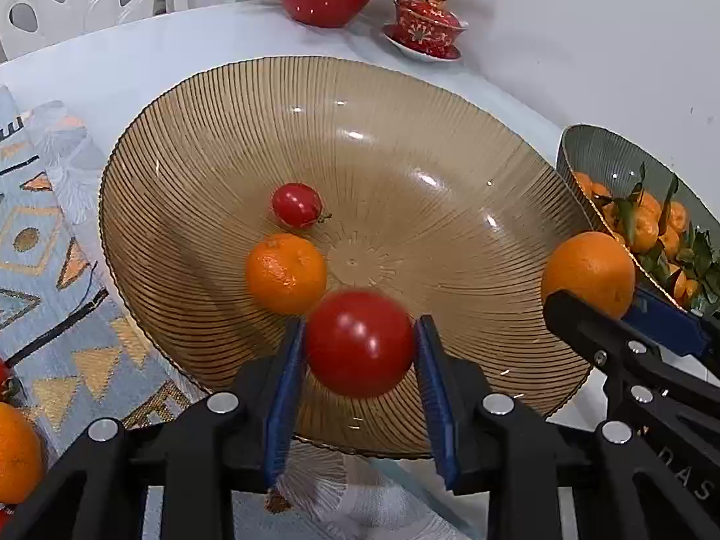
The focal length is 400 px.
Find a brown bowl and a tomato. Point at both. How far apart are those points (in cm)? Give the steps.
Brown bowl: pixel (202, 177), depth: about 22.4 cm
Tomato: pixel (359, 343), depth: about 10.3 cm
Difference in the image plane: about 11.0 cm
Depth difference = 22.4 - 10.3 = 12.1 cm
Distance = sqrt(difference in the image plane^2 + depth difference^2) = sqrt(11.0^2 + 12.1^2) = 16.4 cm
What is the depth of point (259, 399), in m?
0.082
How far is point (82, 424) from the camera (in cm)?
12.5
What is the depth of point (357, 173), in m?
0.287
